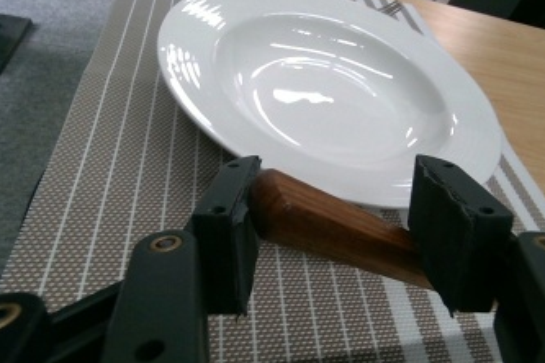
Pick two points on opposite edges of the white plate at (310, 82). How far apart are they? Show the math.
True size ~ 19.9 cm
Edge pixels: (162, 23), (497, 161)
Apparent size = sqrt((497 - 162)**2 + (161 - 23)**2) = 362 px
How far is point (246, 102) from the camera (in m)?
0.211
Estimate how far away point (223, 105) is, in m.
0.176
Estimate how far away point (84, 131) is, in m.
0.177
